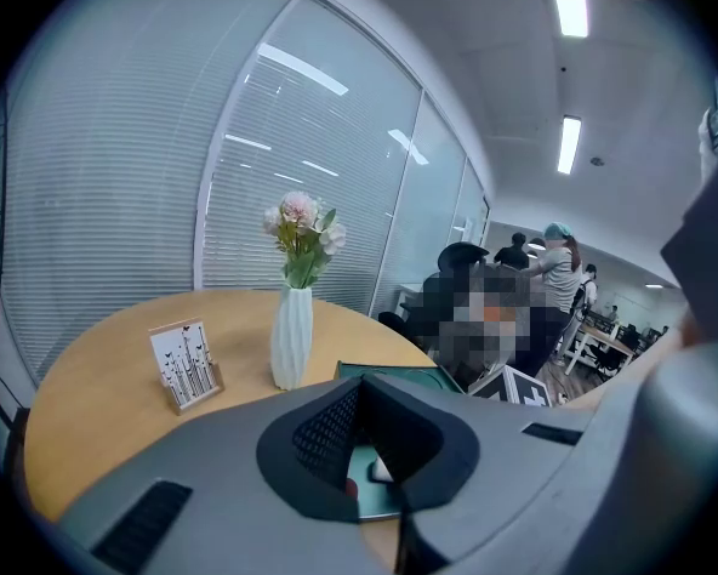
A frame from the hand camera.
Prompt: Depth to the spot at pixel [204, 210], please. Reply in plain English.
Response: The spot at pixel [204, 210] appears at a camera distance of 56.7 cm.

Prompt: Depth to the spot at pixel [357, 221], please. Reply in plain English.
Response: The spot at pixel [357, 221] appears at a camera distance of 109.6 cm.

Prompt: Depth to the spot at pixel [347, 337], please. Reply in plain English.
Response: The spot at pixel [347, 337] appears at a camera distance of 59.5 cm.

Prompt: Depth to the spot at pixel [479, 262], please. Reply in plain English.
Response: The spot at pixel [479, 262] appears at a camera distance of 75.1 cm.

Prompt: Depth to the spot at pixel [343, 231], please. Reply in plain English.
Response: The spot at pixel [343, 231] appears at a camera distance of 31.0 cm.

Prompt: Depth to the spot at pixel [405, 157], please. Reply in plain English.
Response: The spot at pixel [405, 157] appears at a camera distance of 116.9 cm.

